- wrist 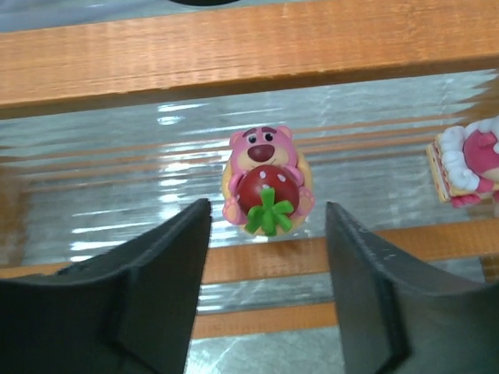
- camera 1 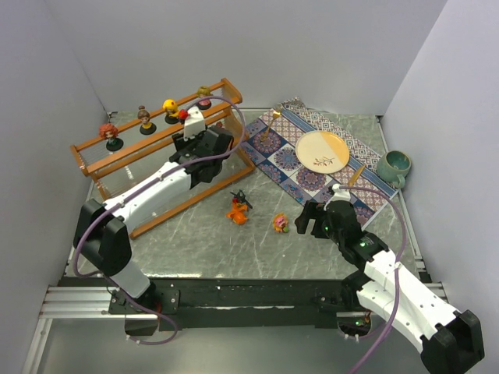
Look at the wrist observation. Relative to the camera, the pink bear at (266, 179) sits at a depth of 16.3 cm.
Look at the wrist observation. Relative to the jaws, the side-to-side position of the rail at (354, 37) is 2.3 cm to the right.
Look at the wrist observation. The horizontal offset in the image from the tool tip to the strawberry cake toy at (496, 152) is 10.9 cm to the right.
